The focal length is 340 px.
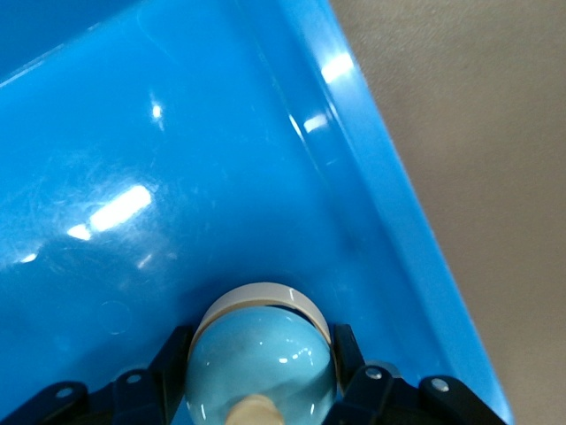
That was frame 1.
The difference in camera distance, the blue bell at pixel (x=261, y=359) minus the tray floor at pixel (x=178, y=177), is -26 millimetres.
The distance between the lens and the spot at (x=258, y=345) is 121 millimetres.
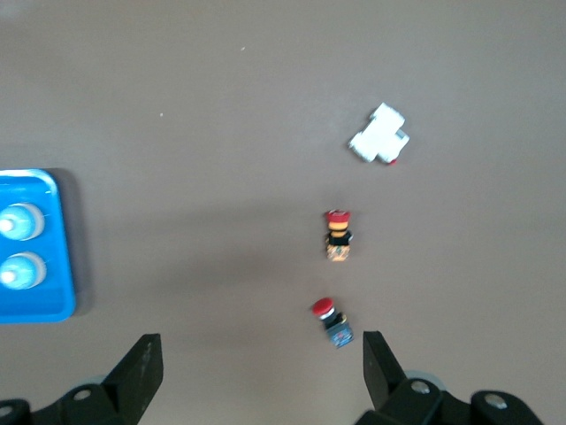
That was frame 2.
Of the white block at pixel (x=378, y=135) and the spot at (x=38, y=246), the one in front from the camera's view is the white block at pixel (x=378, y=135).
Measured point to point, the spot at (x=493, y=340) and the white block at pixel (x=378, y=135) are 406 millimetres apart.
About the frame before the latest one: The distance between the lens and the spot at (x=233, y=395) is 118 millimetres.
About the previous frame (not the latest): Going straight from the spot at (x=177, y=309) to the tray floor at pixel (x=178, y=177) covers 60 millimetres.
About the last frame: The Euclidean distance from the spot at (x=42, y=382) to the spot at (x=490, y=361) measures 823 millimetres.
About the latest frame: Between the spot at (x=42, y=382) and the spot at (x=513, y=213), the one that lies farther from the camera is the spot at (x=42, y=382).
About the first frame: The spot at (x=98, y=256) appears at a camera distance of 151 millimetres.
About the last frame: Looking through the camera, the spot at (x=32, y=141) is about 572 millimetres away.
